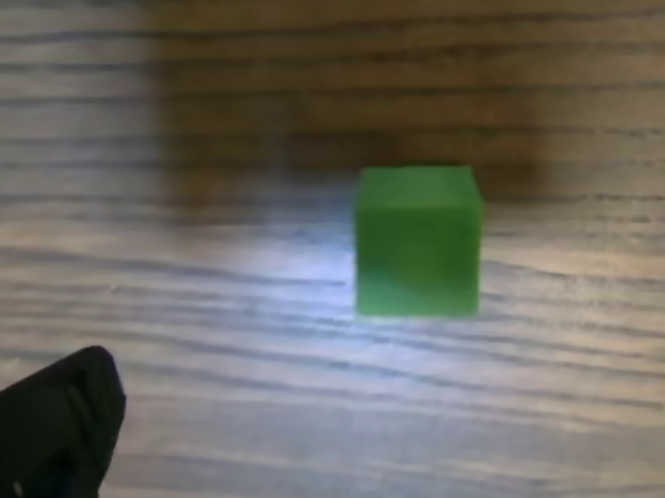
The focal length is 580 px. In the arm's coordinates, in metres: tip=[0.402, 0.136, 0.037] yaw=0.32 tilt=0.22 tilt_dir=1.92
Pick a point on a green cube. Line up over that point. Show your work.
Green cube: pixel (417, 241)
Spot straight below the gripper: (404, 315)
Gap right in the image ≈ 0.002 m
Gap up in the image ≈ 0.017 m
Image right, in the arm's axes = (cos(yaw), sin(yaw)) = (cos(0.32), sin(0.32)) = (0.949, 0.315)
Image up, in the arm's axes = (-sin(yaw), cos(yaw)) = (-0.315, 0.949)
Move = gap right * image right + gap up * image up = 0.002 * (0.949, 0.315) + 0.017 * (-0.315, 0.949) = (-0.003, 0.017) m
Goal = tip + move = (0.402, 0.136) + (-0.003, 0.017) = (0.399, 0.153) m
Distance to move = sqrt((-0.003)^2 + 0.017^2) = 0.017 m
Lined up before the move (within 0.02 m)? 0.017 < 0.02, so yes
